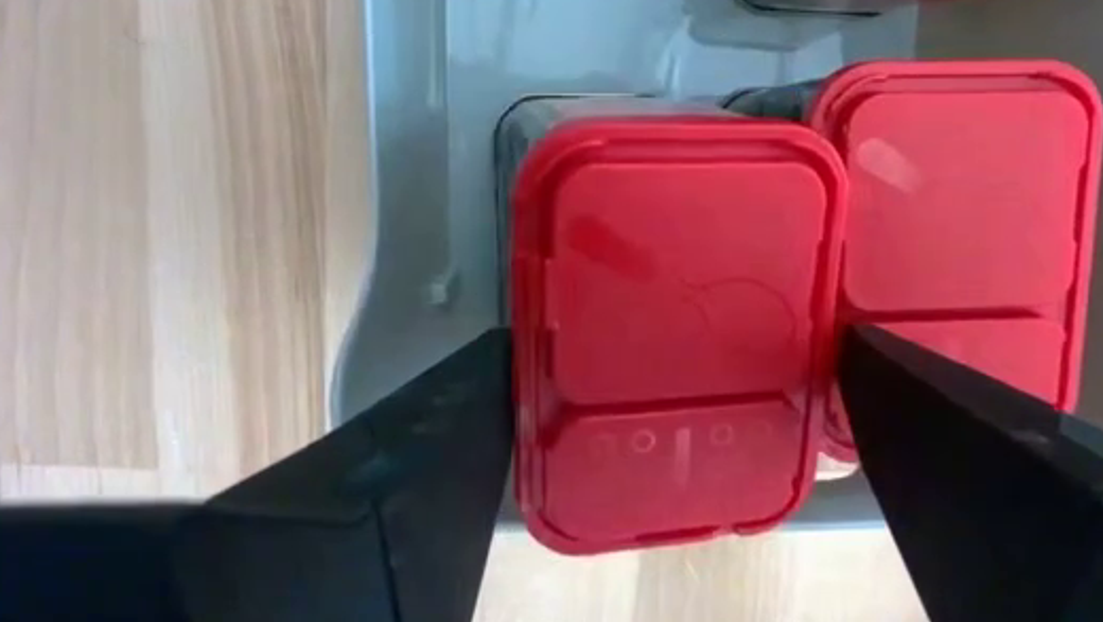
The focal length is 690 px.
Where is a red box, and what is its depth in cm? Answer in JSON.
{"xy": [677, 230], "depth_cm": 9.6}
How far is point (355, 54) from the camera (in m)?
0.183
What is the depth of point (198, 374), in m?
0.196
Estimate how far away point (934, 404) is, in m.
0.081
